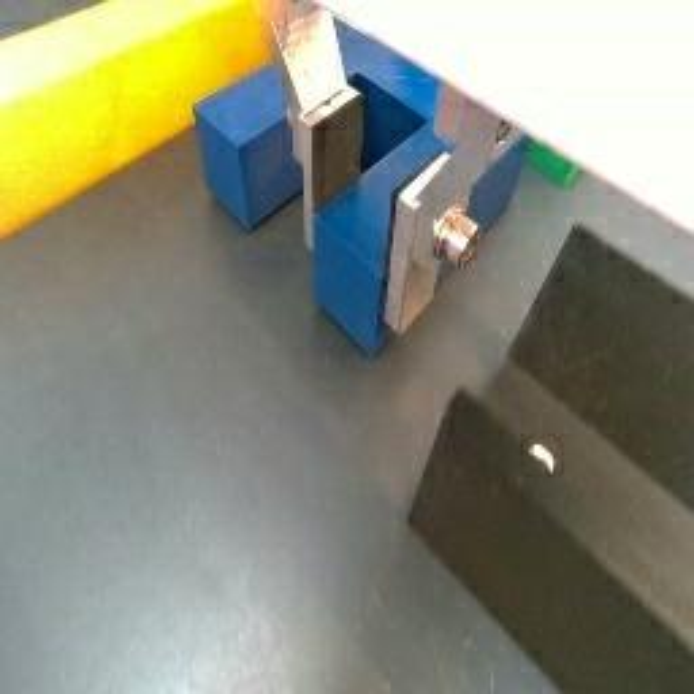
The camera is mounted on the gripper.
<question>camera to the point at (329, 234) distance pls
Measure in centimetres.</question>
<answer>It's 15 centimetres away.</answer>
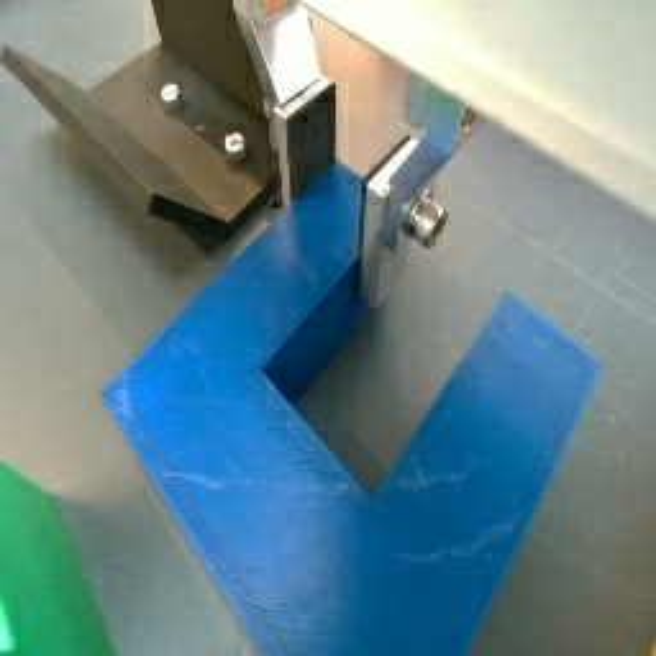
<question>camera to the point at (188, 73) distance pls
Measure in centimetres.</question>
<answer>It's 22 centimetres away.</answer>
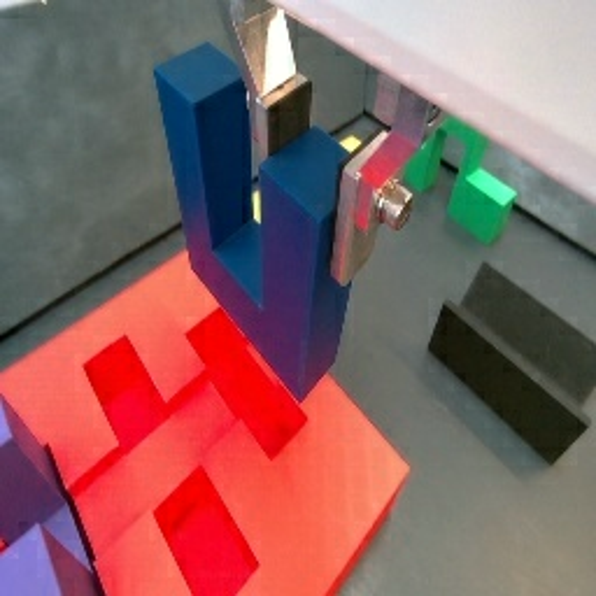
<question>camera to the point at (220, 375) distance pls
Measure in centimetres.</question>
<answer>It's 29 centimetres away.</answer>
